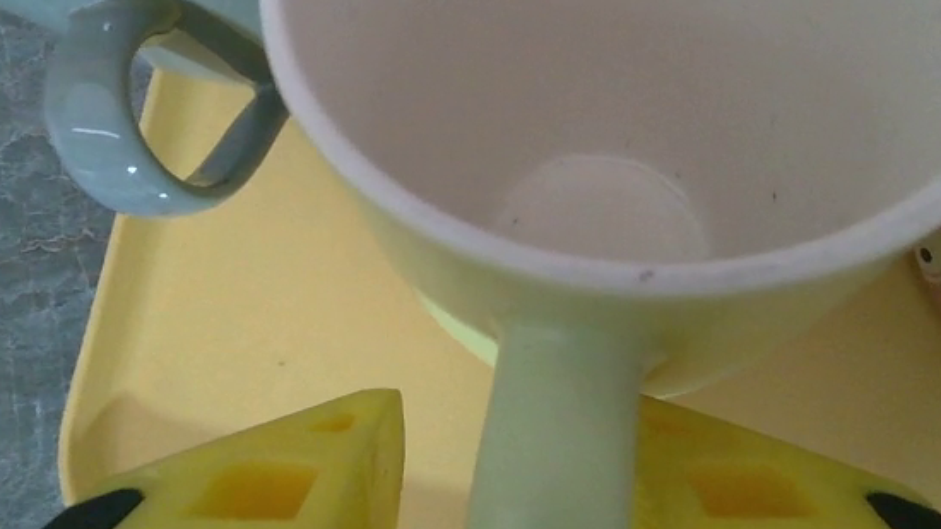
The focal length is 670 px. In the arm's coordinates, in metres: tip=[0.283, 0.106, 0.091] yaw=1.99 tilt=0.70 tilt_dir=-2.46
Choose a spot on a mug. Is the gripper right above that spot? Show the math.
Mug: pixel (628, 38)
Spot straight below the gripper: (567, 377)
Error right in the picture ~ 0.020 m
Error up in the picture ~ 0.064 m
Picture right, in the arm's axes = (cos(yaw), sin(yaw)) = (cos(1.99), sin(1.99)) = (-0.407, 0.913)
Picture up, in the arm's axes = (-sin(yaw), cos(yaw)) = (-0.913, -0.407)
Move = error right * picture right + error up * picture up = 0.020 * (-0.407, 0.913) + 0.064 * (-0.913, -0.407) = (-0.067, -0.008) m
New position = tip + move = (0.283, 0.106) + (-0.067, -0.008) = (0.216, 0.098) m
Distance to move = sqrt((-0.067)**2 + (-0.008)**2) = 0.067 m
Lined up (within 0.02 m)? 0.067 >= 0.02, so no
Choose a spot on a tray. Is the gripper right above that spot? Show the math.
Tray: pixel (245, 312)
Spot straight below the gripper: (567, 377)
Error right in the picture ~ -0.088 m
Error up in the picture ~ 0.015 m
Picture right, in the arm's axes = (cos(yaw), sin(yaw)) = (cos(1.99), sin(1.99)) = (-0.407, 0.913)
Picture up, in the arm's axes = (-sin(yaw), cos(yaw)) = (-0.913, -0.407)
Move = error right * picture right + error up * picture up = -0.088 * (-0.407, 0.913) + 0.015 * (-0.913, -0.407) = (0.022, -0.086) m
New position = tip + move = (0.283, 0.106) + (0.022, -0.086) = (0.305, 0.020) m
Distance to move = sqrt(0.022**2 + (-0.086)**2) = 0.089 m
Lined up (within 0.02 m)? 0.089 >= 0.02, so no
